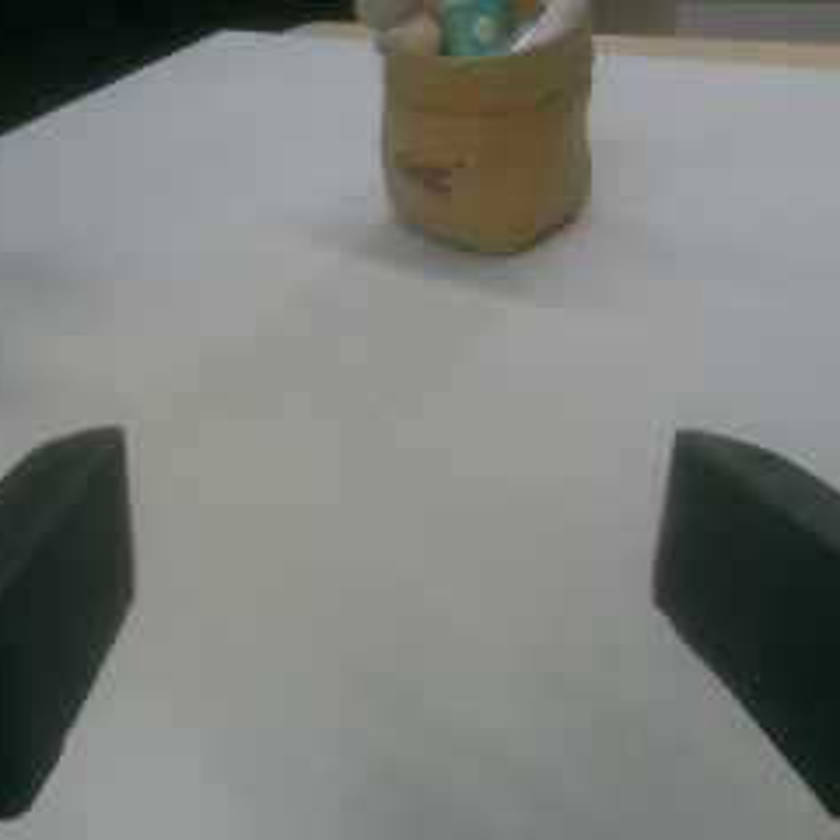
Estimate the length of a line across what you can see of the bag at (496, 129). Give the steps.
Physical size ≈ 7.7 cm
Edge pixels: (383, 129), (586, 129)
Size in the image = 586 - 383 = 203 px
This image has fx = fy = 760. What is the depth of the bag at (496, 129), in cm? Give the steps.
Distance = focal length * physical size / size in the image = 760 * 7.7 / 203 = 28.8 cm
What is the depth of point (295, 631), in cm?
18.9
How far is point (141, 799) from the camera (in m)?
0.164
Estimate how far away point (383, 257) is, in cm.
31.9
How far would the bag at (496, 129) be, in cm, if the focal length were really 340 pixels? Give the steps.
Distance = focal length * physical size / size in the image = 340 * 7.7 / 203 = 12.9 cm
